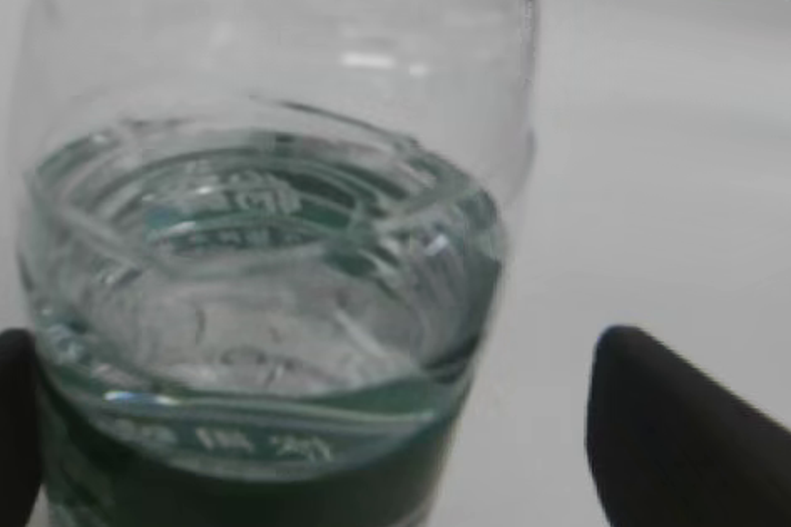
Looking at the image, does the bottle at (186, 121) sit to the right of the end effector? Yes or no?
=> no
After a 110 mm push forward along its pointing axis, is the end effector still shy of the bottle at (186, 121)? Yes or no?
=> yes
